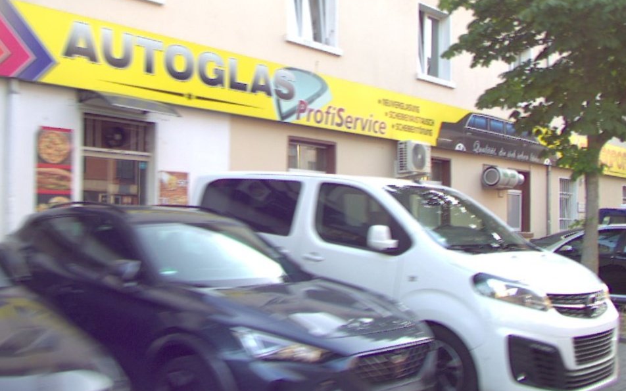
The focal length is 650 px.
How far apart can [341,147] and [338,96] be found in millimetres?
1005

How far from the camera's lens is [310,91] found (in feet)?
41.3

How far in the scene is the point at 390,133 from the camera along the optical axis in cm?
1460

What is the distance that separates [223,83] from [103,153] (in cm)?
243

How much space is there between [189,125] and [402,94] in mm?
5888

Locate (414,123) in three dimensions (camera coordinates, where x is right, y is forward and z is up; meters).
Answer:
(2.21, 15.30, 1.55)

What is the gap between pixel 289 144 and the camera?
12531mm

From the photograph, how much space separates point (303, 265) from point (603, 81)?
24.2 ft

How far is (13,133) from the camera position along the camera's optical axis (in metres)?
8.28

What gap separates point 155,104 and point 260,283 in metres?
5.56

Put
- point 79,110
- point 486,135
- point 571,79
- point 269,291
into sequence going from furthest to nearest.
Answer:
point 486,135
point 571,79
point 79,110
point 269,291

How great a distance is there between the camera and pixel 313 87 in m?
12.7

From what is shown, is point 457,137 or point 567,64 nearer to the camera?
point 567,64

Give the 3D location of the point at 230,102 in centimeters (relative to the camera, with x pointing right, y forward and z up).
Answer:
(-142, 1110, 152)

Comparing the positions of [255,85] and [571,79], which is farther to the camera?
[255,85]

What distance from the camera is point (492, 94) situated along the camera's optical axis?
10357 mm

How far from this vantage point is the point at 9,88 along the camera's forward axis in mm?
8300

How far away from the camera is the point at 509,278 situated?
5.15 meters

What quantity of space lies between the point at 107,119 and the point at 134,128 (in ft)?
1.47

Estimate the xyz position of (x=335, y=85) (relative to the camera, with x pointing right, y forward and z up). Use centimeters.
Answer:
(39, 1323, 209)

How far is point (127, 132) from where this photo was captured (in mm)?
9912

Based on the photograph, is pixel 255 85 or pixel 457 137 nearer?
pixel 255 85

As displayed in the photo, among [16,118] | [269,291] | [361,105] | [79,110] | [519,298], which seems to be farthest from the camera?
[361,105]
